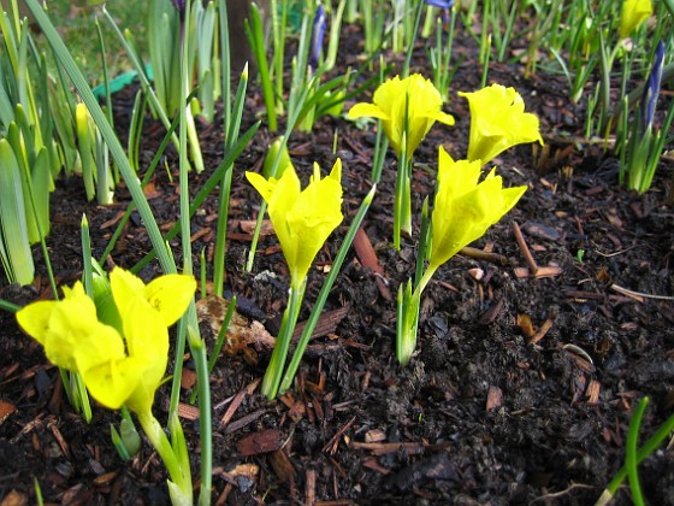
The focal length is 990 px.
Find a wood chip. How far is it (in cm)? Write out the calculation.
Pixel: (389, 448)
Opposite edges: (350, 445), (423, 449)
Size in pixels = √((423 − 350)² + (449 − 445)²) = 73 px
Physical size ≈ 2.9 cm
Distance = focal length × physical size ÷ size in pixels = 990 × 2.9 ÷ 73 = 39.3 cm
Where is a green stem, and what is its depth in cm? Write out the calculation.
Pixel: (326, 293)
Opposite edges: (281, 392), (374, 184)
Size in pixels = √((374 − 281)² + (392 − 184)²) = 228 px
Physical size ≈ 8.8 cm
Distance = focal length × physical size ÷ size in pixels = 990 × 8.8 ÷ 228 = 38.2 cm
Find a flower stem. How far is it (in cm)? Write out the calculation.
Pixel: (283, 341)
Opposite edges: (267, 398), (302, 280)
Size in pixels = √((302 − 267)² + (398 − 280)²) = 123 px
Physical size ≈ 4.8 cm
Distance = focal length × physical size ÷ size in pixels = 990 × 4.8 ÷ 123 = 38.6 cm
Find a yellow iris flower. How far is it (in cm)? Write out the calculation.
Pixel: (106, 343)
Opposite edges: (42, 345), (183, 312)
Size in pixels = √((183 − 42)² + (345 − 312)²) = 145 px
Physical size ≈ 4.4 cm
Distance = focal length × physical size ÷ size in pixels = 990 × 4.4 ÷ 145 = 30.0 cm
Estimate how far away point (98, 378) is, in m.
0.299
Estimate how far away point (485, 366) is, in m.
0.425
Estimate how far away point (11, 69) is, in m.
0.470
